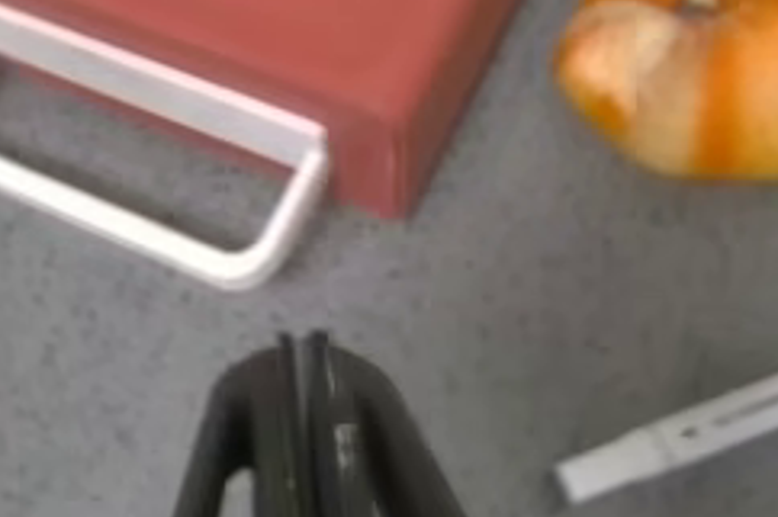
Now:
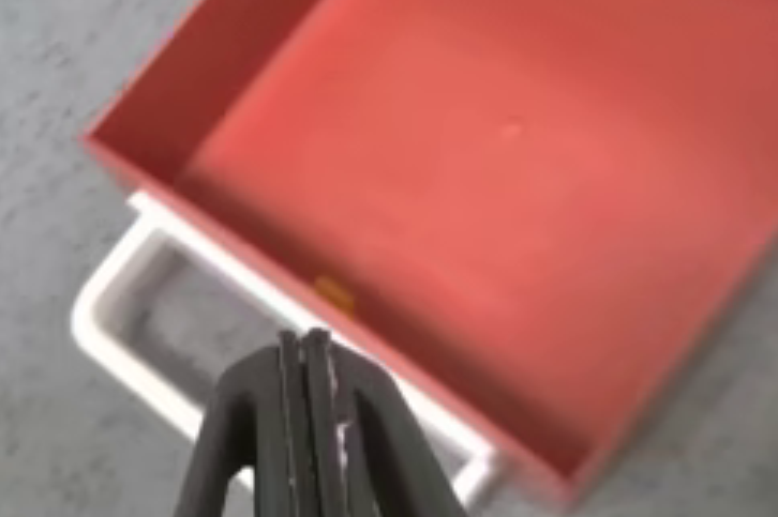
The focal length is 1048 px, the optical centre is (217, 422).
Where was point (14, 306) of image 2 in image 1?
out of view
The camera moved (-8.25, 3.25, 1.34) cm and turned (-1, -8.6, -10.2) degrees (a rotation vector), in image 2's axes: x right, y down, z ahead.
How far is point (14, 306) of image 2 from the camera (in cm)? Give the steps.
In image 1: out of view, so can't triangulate
Depth ≈ 41.5 cm
